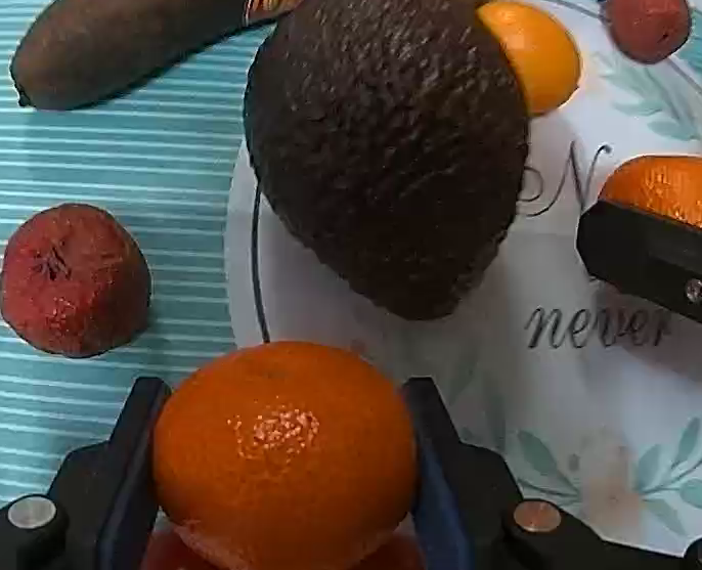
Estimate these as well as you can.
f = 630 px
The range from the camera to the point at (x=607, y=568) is 7.0 centimeters.
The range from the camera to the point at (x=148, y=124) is 15.6 centimeters.
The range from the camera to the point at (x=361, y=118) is 10.8 centimeters.
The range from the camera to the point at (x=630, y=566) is 7.5 centimeters.
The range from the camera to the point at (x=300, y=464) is 9.0 centimeters.
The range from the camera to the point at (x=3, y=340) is 13.1 centimeters.
